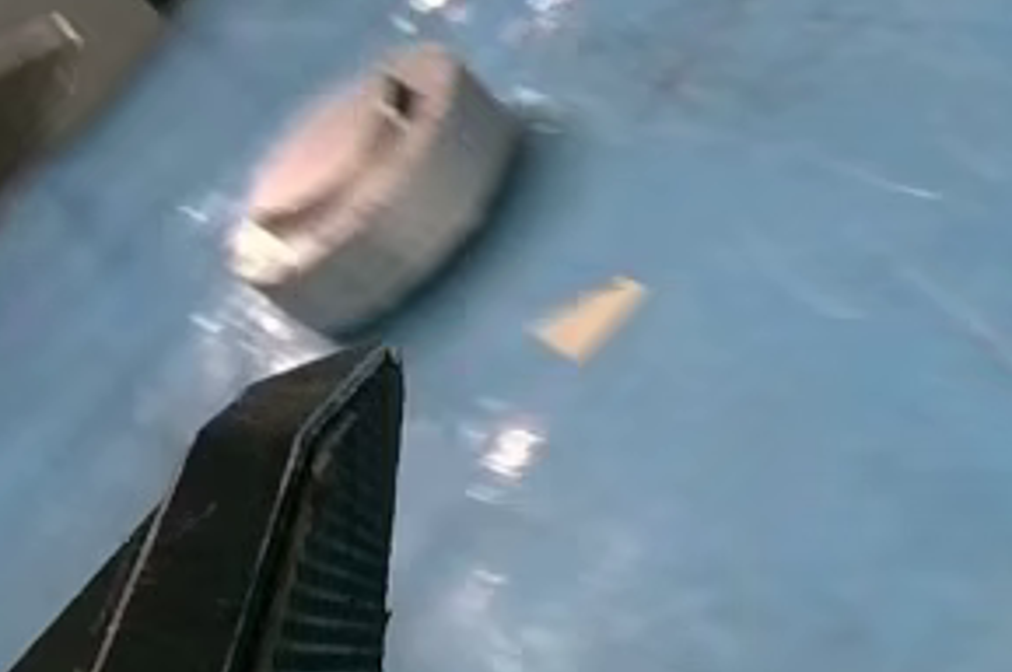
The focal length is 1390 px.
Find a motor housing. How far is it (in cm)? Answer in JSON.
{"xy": [376, 187], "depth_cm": 38.7}
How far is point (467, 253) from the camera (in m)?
0.41
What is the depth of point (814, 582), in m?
0.24
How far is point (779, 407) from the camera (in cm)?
27.1
